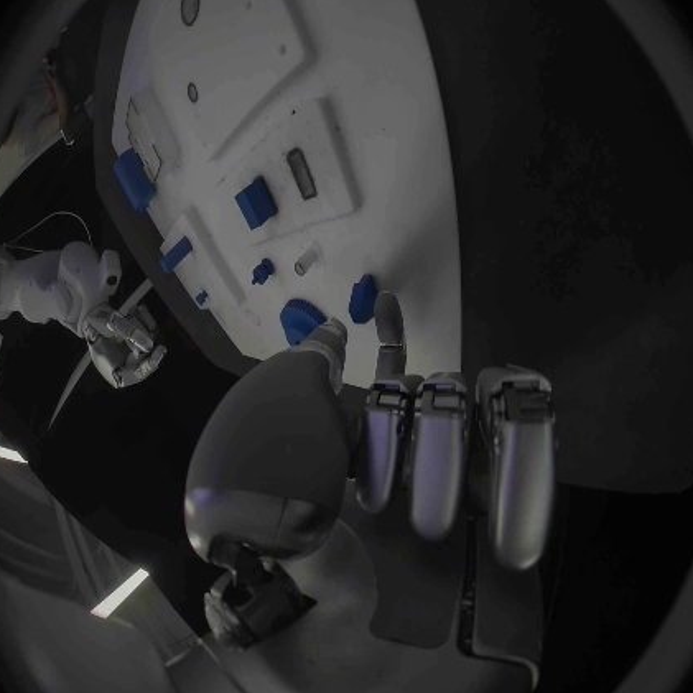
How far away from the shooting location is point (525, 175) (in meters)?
0.069

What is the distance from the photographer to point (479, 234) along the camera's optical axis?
99mm

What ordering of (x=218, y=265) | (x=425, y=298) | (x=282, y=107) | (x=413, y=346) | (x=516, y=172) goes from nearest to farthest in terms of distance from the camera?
(x=516, y=172)
(x=282, y=107)
(x=425, y=298)
(x=413, y=346)
(x=218, y=265)

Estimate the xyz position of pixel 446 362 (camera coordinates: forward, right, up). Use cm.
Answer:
(16.8, 7.9, -1.0)

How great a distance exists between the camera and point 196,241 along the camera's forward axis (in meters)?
0.209

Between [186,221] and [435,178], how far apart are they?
23.8 centimetres

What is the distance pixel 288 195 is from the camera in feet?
0.416

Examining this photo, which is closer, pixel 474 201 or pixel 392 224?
pixel 474 201

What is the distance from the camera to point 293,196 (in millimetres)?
126

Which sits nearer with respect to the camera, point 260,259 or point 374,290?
point 374,290

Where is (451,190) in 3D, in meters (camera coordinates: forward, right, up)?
(0.090, 0.049, 0.059)

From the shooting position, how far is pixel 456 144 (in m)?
0.077

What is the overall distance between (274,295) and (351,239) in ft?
0.404

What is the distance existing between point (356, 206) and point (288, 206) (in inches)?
1.86

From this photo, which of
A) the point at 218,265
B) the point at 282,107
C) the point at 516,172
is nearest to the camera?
the point at 516,172

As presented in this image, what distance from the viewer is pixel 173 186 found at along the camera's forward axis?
0.183 meters

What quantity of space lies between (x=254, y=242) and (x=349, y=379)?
0.539ft

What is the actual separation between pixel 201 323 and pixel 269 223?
1.501ft

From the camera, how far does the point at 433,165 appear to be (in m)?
0.087

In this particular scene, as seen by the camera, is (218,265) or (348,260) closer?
(348,260)

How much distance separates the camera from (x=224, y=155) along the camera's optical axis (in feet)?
0.439

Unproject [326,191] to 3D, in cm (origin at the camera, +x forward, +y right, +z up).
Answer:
(11.4, -1.1, 6.8)

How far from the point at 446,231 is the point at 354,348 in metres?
0.134
